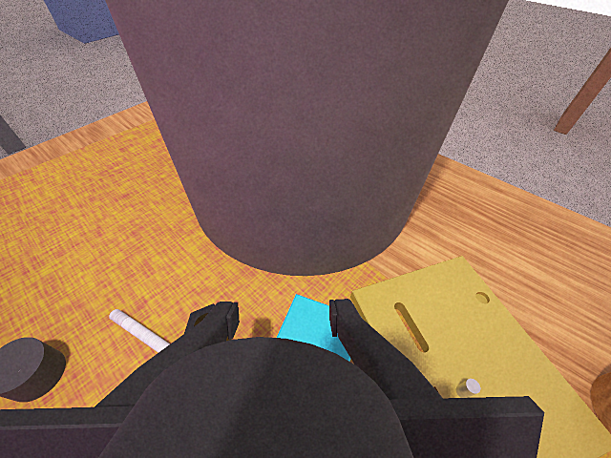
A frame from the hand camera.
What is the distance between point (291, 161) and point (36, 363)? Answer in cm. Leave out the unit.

17.9

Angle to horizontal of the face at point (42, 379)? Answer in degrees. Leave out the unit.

90

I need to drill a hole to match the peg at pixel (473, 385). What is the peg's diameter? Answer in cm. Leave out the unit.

0.7

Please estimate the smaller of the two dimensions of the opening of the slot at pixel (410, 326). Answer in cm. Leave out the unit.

0.7

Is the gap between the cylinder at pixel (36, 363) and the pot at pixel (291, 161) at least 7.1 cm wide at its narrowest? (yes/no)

Yes

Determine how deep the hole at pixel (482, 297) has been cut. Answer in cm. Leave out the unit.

0.3

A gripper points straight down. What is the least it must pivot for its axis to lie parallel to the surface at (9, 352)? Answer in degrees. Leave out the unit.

90

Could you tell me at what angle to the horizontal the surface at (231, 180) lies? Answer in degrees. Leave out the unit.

89

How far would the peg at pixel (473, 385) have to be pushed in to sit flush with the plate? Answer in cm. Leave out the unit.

1.3

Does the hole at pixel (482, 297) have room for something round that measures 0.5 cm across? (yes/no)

Yes

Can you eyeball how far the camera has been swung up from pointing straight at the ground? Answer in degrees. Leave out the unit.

40

